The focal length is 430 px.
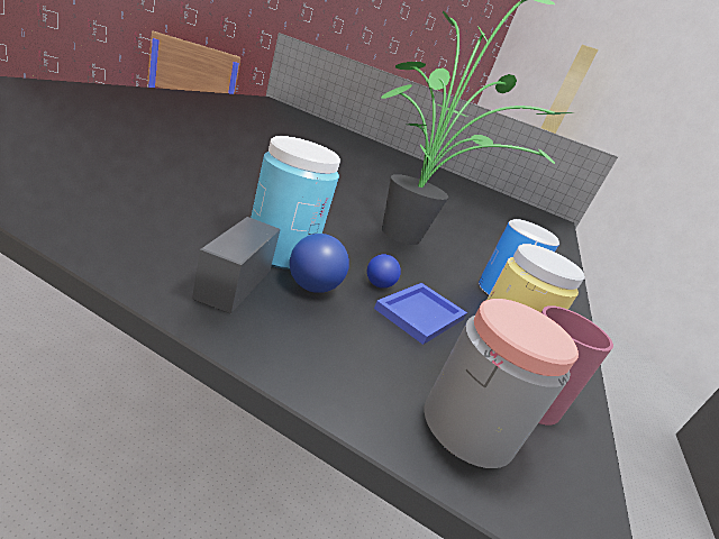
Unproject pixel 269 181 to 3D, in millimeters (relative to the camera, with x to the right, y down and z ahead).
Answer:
(-99, -96, 465)

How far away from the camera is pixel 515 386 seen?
294mm

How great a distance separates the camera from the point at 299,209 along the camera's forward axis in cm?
47.0

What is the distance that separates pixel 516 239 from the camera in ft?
1.91

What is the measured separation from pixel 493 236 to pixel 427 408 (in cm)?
62.0

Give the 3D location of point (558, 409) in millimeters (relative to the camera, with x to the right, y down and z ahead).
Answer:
(187, 131, 400)

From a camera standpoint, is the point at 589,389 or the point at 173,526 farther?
the point at 173,526

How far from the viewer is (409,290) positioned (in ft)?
1.77

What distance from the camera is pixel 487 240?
861 millimetres

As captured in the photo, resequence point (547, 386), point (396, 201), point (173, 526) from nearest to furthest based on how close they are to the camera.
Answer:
point (547, 386) → point (396, 201) → point (173, 526)

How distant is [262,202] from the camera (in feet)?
1.57

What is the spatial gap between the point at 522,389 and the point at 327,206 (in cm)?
29.6

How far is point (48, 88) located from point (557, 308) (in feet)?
3.27

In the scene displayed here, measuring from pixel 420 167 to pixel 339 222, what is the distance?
0.68 metres

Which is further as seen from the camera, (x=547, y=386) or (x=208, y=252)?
(x=208, y=252)

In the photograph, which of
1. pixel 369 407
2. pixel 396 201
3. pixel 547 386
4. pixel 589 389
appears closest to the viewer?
pixel 547 386

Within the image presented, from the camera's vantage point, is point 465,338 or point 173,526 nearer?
point 465,338

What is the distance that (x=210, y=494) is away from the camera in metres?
1.08

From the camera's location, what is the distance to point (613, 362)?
242.7cm

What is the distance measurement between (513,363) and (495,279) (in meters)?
0.34

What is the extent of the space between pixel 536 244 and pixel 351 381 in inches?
13.36

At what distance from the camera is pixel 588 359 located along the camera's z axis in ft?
1.22

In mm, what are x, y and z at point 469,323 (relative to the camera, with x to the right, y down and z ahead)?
(86, 43, 333)
